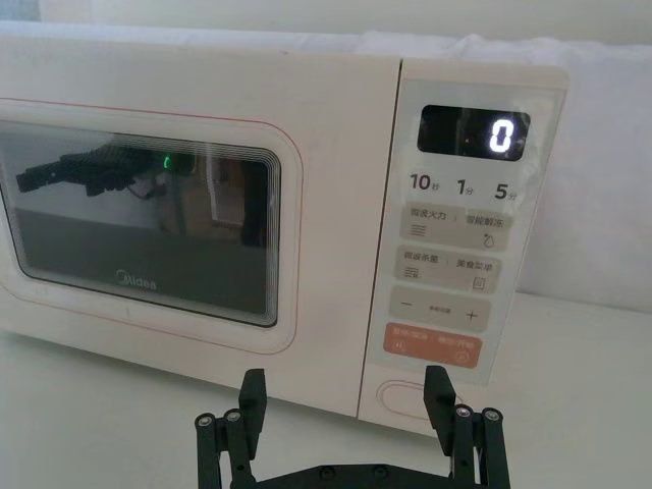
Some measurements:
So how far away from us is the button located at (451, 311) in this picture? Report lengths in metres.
about 0.239 m
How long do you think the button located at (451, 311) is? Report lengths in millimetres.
about 58 mm
